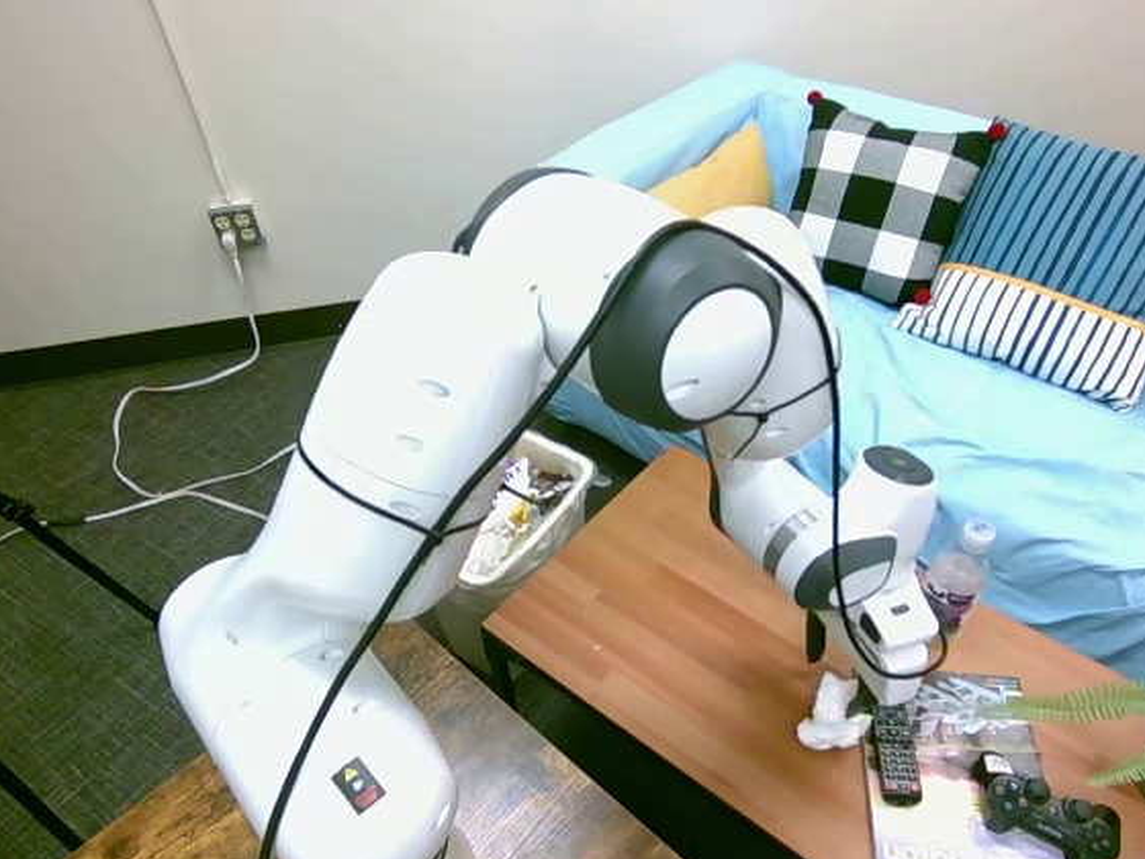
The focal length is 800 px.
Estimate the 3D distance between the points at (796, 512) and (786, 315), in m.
0.288
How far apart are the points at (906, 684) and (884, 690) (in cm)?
2.3
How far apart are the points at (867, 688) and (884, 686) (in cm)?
5.6
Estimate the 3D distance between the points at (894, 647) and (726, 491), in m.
0.224
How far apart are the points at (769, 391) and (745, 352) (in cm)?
12.9
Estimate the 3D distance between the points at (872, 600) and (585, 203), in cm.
53.1
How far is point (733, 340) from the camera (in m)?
0.384
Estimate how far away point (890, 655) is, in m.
0.786
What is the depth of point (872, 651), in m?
0.829
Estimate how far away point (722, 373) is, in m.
0.390
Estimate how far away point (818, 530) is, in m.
0.711
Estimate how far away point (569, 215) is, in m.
0.422
